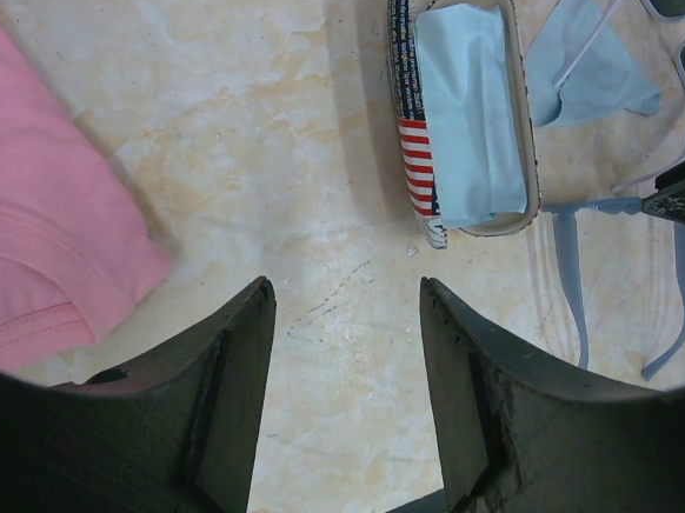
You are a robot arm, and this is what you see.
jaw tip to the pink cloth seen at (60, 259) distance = 14 centimetres
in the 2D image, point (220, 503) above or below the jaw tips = below
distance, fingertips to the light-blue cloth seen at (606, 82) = 34 centimetres
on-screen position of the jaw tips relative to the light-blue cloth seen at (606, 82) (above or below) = below
